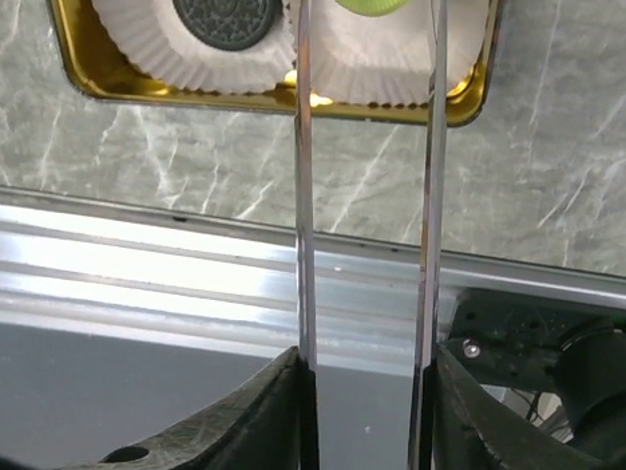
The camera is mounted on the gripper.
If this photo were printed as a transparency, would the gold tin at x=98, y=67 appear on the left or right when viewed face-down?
Right.
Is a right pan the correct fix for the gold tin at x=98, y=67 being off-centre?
No.
